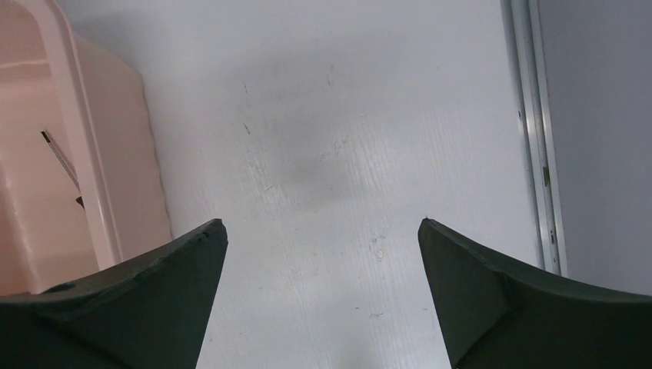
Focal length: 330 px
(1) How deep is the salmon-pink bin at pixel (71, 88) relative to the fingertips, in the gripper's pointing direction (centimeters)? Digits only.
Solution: 10.1
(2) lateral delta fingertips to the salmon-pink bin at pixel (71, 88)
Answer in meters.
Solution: left: 0.162
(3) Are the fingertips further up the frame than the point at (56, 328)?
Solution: yes
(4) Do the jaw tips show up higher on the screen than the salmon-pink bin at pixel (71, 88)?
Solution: no
